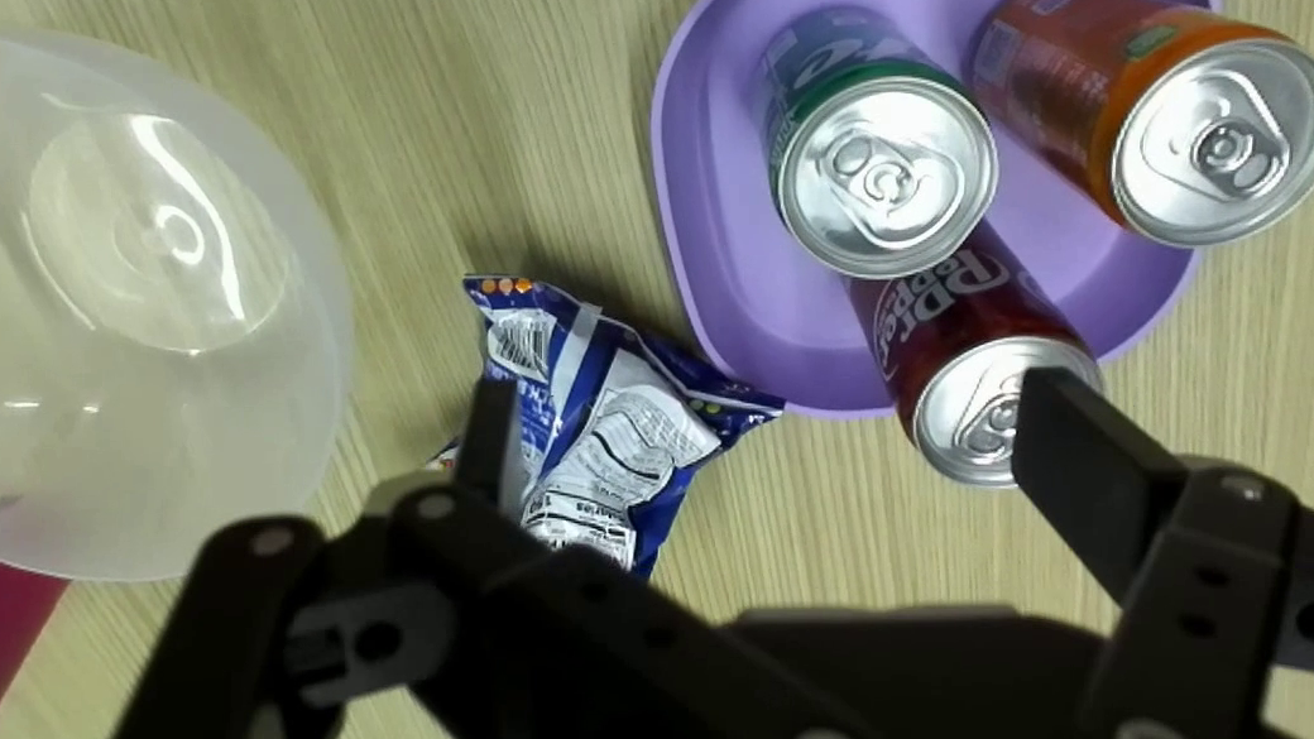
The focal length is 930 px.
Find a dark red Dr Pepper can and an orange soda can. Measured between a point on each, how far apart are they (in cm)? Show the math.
Dark red Dr Pepper can: pixel (972, 346), depth ≈ 26.0 cm
Orange soda can: pixel (1150, 108), depth ≈ 23.1 cm
Difference across the image ≈ 6.8 cm
Depth difference = 26.0 − 23.1 = 2.9 cm
Straight-line distance = √(difference across the image² + depth difference²) = √(6.8² + 2.9²) = 7.4 cm
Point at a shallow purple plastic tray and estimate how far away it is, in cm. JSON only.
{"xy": [720, 202], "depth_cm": 35.7}
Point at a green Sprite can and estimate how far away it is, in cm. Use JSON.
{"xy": [878, 145], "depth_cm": 24.2}
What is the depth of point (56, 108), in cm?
35.0
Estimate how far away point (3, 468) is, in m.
0.363
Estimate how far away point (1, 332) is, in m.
0.378
